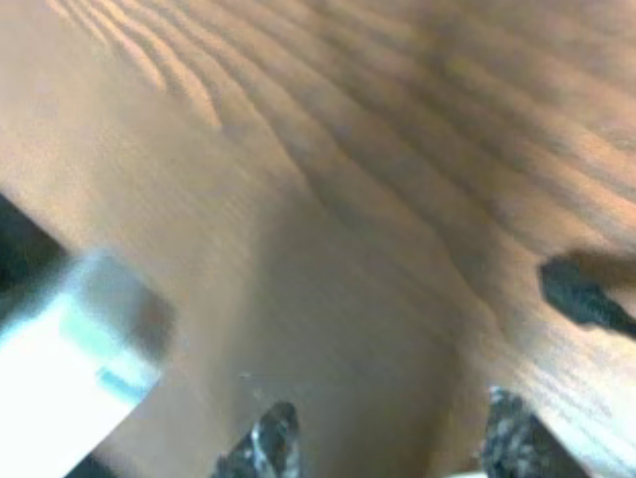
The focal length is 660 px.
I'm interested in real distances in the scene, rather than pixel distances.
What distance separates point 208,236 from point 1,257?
127 millimetres

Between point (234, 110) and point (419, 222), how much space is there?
4.63 inches

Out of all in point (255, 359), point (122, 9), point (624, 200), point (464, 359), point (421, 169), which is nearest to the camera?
point (624, 200)

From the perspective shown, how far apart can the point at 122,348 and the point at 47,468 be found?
0.028 m

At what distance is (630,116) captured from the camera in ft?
0.514

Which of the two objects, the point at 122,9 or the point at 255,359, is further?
the point at 122,9

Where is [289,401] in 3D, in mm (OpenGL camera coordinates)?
(-9, -55, -225)

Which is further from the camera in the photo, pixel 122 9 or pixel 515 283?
pixel 122 9

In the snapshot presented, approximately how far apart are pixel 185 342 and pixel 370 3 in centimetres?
15.2

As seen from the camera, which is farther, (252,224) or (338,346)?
(252,224)

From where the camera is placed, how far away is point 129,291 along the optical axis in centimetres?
15.0

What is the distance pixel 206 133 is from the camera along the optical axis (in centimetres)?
29.6

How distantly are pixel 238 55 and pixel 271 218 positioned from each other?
8.3 centimetres

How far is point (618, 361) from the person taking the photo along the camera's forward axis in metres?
0.148

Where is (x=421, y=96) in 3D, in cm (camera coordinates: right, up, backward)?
(3.4, 4.6, -20.8)

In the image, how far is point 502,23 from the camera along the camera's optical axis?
0.190 meters

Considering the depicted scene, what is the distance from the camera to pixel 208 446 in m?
0.252

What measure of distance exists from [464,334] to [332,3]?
14.0 cm

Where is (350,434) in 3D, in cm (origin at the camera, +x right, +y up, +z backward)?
(1.1, -6.0, -20.3)

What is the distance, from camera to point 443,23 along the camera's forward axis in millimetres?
207

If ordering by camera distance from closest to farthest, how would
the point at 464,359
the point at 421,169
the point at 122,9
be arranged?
the point at 464,359
the point at 421,169
the point at 122,9

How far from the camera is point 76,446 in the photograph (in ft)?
0.430

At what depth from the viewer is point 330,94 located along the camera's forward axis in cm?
24.1
